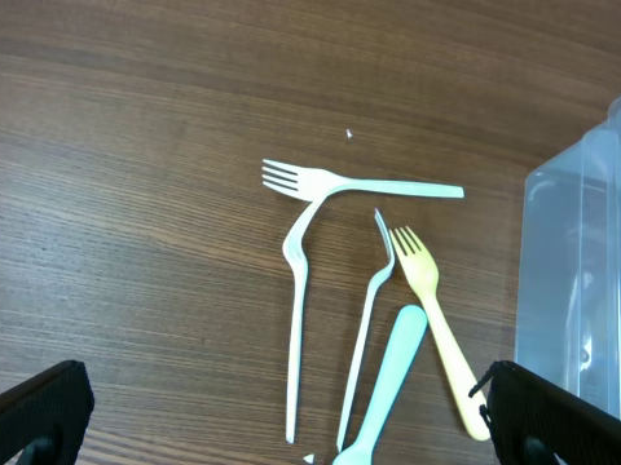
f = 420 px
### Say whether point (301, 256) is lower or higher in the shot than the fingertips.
higher

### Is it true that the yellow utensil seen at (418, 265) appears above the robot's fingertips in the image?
yes

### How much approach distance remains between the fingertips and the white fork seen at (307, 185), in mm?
~237 mm

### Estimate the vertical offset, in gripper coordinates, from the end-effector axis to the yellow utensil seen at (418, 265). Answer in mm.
87 mm down

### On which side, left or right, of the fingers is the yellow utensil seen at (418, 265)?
right

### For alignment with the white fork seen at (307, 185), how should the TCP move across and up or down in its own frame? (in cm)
1.1 cm right; 3.7 cm down

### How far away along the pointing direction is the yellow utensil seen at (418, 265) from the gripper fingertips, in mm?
~201 mm

